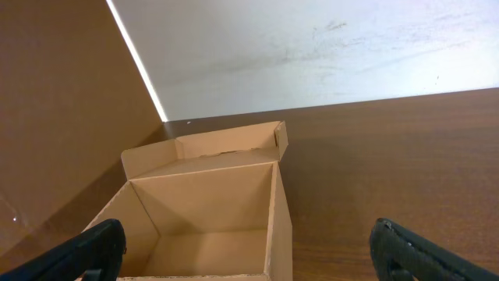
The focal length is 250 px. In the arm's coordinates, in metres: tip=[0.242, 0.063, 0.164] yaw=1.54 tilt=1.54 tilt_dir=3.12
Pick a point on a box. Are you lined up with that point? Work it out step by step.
Box: pixel (198, 206)
Going straight down, the gripper lands: below the picture
Error right in the picture: about -0.099 m
Error up in the picture: about 0.174 m
Picture right, in the arm's axes = (cos(yaw), sin(yaw)) = (cos(1.54), sin(1.54)) = (0.031, 1.000)
Picture up, in the arm's axes = (-sin(yaw), cos(yaw)) = (-1.000, 0.031)
Move = error right * picture right + error up * picture up = -0.099 * (0.031, 1.000) + 0.174 * (-1.000, 0.031) = (-0.177, -0.094) m
Goal = tip + move = (0.242, 0.063) + (-0.177, -0.094) = (0.065, -0.031) m
Length of the move = sqrt((-0.177)^2 + (-0.094)^2) = 0.200 m
Lined up (within 0.02 m)? 0.200 >= 0.02, so no
